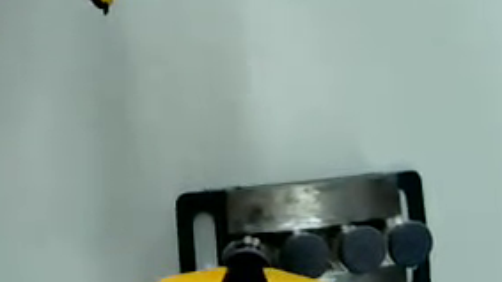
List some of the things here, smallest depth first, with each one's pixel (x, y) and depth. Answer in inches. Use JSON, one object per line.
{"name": "dark round cylinder", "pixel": [410, 243], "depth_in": 5.1}
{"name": "dark round cylinder", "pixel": [362, 249], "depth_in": 5.1}
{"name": "dark round cylinder", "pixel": [307, 254], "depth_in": 5.2}
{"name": "dark round cylinder", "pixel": [245, 247], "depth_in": 5.4}

